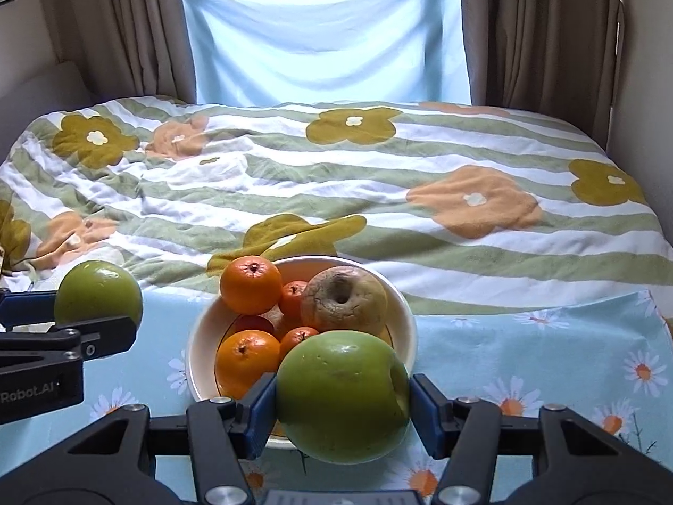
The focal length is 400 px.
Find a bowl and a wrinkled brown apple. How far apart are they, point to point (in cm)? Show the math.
Bowl: at (216, 319), depth ≈ 36.6 cm
Wrinkled brown apple: at (343, 298), depth ≈ 32.1 cm
Offset across the image ≈ 12.2 cm
Depth offset = 36.6 - 32.1 = 4.5 cm
Straight-line distance = √(offset across the image² + depth offset²) = √(12.2² + 4.5²) = 13.0 cm
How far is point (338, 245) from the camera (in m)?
0.70
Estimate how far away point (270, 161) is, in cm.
98.2
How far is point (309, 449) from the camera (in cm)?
12.4
